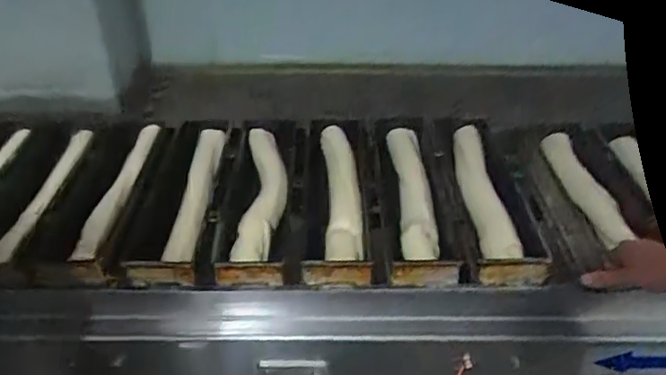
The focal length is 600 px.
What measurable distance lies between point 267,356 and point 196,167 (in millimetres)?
426

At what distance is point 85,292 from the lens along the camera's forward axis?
0.739 m

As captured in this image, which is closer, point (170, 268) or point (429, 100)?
point (170, 268)

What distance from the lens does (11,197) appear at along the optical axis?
1.094 m

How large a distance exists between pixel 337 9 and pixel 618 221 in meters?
0.482

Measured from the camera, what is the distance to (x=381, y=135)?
41.90 inches

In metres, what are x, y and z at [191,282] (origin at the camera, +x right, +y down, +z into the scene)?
(-0.174, 0.117, 0.743)

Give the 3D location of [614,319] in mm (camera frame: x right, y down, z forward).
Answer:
(348, 164, 745)

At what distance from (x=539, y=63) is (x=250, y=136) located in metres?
0.513

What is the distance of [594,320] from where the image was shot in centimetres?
74.8

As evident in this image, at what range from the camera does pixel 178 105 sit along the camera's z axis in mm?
1043

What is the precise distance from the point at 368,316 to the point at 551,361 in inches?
9.22

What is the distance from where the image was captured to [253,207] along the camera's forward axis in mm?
867

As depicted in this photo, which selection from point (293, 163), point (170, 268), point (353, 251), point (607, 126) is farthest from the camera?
point (607, 126)

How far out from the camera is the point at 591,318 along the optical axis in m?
0.748

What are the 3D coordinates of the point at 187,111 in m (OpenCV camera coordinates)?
(-0.262, -0.136, 1.081)

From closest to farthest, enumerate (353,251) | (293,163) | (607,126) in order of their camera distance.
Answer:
(353,251) < (293,163) < (607,126)

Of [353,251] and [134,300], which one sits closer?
[134,300]

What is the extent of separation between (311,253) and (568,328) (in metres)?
0.424

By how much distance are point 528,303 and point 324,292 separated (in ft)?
0.836

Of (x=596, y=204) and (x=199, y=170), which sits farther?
(x=199, y=170)

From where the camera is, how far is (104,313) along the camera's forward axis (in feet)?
2.427

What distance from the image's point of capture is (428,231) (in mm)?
806
